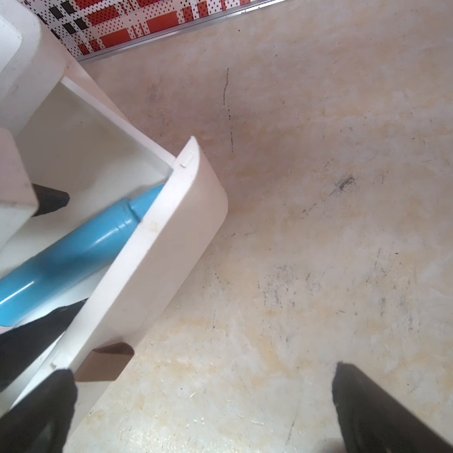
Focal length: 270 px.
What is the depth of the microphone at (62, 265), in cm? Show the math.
Physical span ≈ 3.5 cm
Edge pixels: (49, 246), (75, 284)
Apparent span = √((75 - 49)² + (284 - 246)²) = 46 px
Distance = focal length · physical span / apparent span = 270 · 3.5 / 46 = 20.5 cm
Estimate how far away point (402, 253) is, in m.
0.294
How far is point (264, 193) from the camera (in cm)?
36.4
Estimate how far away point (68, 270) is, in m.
0.208
